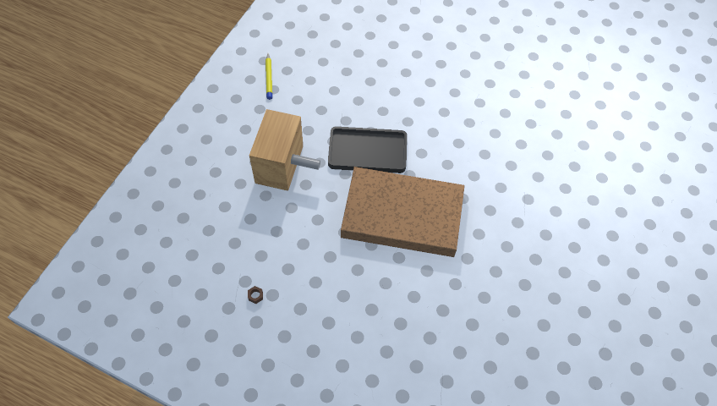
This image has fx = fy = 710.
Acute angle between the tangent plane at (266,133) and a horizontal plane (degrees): 0 degrees
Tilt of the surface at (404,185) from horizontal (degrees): 0 degrees
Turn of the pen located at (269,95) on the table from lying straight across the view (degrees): 85 degrees
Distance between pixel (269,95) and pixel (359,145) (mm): 166 mm
